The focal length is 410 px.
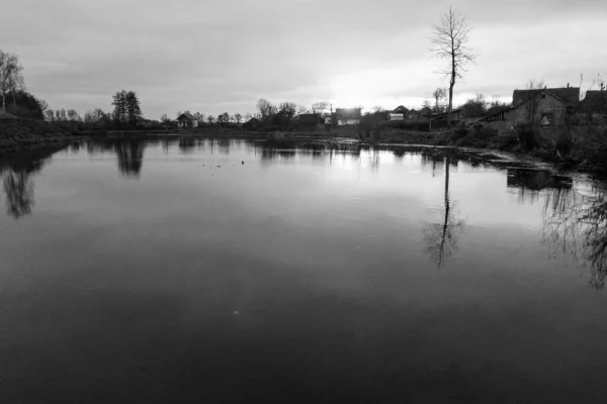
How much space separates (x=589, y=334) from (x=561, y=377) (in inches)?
48.1

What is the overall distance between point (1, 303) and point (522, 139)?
1299 inches

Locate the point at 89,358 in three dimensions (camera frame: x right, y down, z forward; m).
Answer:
(-2.42, 1.77, 4.62)

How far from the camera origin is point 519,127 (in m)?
33.0

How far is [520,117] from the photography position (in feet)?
163

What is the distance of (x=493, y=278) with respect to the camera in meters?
7.02

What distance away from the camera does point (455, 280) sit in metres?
6.89

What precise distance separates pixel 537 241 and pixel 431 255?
110 inches

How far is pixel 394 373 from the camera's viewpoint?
172 inches

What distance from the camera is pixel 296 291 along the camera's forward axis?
21.1ft

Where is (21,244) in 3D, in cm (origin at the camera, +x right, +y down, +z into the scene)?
(-602, 92, 873)

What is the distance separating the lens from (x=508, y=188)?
15883 mm

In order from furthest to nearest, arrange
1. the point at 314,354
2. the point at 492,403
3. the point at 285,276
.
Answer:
the point at 285,276 > the point at 314,354 > the point at 492,403

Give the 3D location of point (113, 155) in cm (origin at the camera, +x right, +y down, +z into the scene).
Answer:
(-1554, -385, 3350)

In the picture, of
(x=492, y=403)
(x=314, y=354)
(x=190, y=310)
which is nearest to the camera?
(x=492, y=403)

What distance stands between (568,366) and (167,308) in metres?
5.04

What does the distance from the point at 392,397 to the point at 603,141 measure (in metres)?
18.2

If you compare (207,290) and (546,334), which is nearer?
(546,334)

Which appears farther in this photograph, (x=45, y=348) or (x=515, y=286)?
(x=515, y=286)

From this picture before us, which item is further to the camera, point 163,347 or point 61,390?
point 163,347

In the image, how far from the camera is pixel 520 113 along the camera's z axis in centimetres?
4988

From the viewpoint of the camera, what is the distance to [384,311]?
227 inches

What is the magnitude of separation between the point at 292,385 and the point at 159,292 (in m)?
3.11
